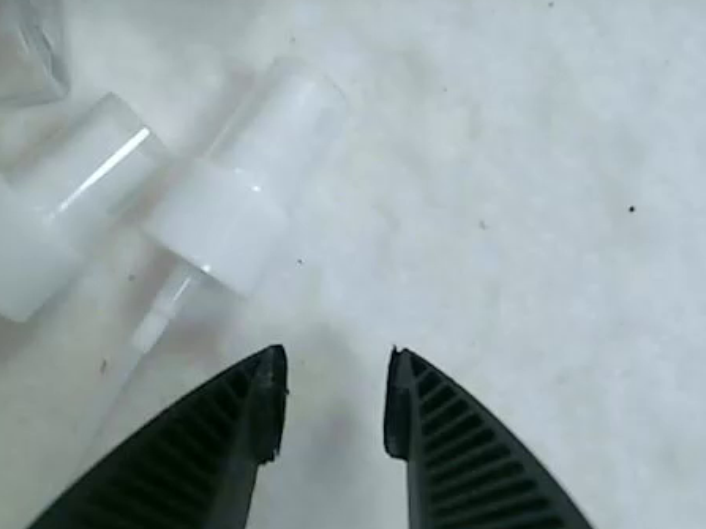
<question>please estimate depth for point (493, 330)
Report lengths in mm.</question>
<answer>Roughly 146 mm.</answer>
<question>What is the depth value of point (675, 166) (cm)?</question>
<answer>Roughly 15 cm.</answer>
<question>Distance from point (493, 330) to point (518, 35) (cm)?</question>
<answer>Roughly 6 cm.</answer>
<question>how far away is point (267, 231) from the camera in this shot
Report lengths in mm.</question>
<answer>Roughly 129 mm.</answer>
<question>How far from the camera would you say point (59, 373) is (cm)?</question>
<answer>Roughly 14 cm.</answer>
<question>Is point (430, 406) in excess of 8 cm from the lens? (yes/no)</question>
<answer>Yes.</answer>
